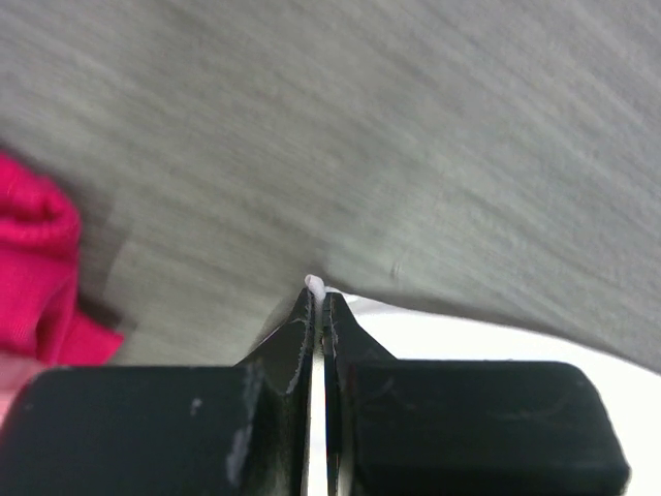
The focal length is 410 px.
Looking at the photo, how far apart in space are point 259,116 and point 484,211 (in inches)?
3.67

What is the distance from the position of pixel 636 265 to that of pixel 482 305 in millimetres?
77

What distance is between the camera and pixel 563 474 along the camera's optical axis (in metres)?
0.029

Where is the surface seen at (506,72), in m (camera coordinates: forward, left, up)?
(0.144, -0.063, 0.063)

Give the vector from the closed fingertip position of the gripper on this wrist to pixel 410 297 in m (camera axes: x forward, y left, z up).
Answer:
(0.018, -0.036, -0.001)

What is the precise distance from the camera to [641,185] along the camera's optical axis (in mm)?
170

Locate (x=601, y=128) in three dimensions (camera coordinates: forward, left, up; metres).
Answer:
(0.158, -0.106, 0.048)

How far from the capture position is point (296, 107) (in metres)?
0.135

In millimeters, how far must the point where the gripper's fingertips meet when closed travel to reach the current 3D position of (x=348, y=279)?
16

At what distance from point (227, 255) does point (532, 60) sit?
0.130 m

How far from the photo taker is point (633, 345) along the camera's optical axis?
0.200m

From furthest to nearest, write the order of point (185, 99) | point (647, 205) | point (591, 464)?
point (647, 205) → point (185, 99) → point (591, 464)

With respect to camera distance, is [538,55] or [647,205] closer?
[538,55]

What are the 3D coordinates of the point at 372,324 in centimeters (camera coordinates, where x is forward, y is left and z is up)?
(16.2, -1.6, -3.0)

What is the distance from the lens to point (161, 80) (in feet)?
0.410

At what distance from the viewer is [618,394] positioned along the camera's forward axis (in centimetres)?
20.8

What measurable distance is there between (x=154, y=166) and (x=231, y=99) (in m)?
0.034

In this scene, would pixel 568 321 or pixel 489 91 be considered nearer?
pixel 489 91

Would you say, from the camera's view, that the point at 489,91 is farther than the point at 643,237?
No

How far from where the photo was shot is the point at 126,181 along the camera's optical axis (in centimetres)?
13.3

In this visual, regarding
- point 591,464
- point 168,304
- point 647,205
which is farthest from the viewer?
point 647,205

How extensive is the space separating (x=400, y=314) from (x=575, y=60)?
0.379 feet

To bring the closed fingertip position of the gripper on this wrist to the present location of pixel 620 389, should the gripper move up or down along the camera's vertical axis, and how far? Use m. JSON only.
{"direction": "down", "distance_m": 0.053}

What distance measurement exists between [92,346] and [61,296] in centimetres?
2.6

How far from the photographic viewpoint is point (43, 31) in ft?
0.380

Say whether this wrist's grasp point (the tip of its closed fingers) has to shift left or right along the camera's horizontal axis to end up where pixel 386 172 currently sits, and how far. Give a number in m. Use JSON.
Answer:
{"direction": "right", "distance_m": 0.024}

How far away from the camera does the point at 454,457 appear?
30 mm
